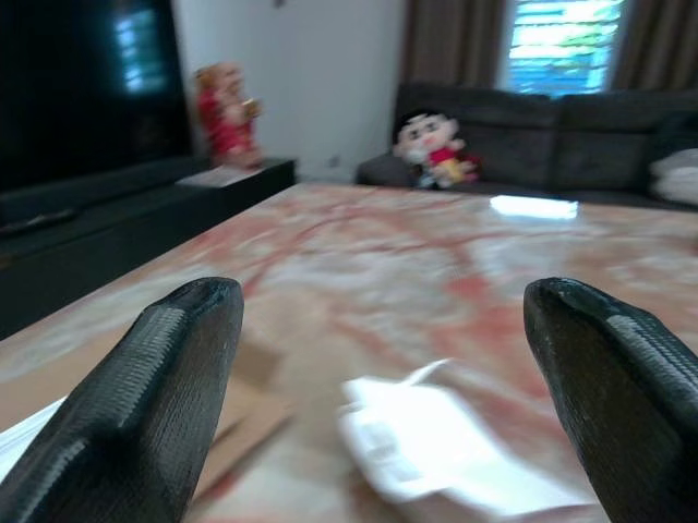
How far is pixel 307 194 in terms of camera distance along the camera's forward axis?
83.5 cm

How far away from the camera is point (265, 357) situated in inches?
11.96

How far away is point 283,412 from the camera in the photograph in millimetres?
273

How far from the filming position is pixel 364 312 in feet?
1.311

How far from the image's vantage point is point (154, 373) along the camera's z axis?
0.061m

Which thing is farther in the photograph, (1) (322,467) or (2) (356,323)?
(2) (356,323)

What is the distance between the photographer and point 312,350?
0.344 metres

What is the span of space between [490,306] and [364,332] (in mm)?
128

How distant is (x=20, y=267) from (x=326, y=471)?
97.5cm

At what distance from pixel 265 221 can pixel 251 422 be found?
1.412 feet

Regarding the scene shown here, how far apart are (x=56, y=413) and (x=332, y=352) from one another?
0.946ft

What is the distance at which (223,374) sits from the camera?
90 millimetres

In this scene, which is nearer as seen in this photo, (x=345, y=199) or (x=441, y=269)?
(x=441, y=269)

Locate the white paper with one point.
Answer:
[436, 441]

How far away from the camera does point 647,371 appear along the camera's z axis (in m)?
0.063

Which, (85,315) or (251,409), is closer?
(251,409)

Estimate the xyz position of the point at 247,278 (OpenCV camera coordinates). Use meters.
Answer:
(-0.114, 0.019, 0.470)

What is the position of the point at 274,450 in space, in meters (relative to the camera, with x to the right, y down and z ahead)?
(-0.045, 0.109, 0.249)
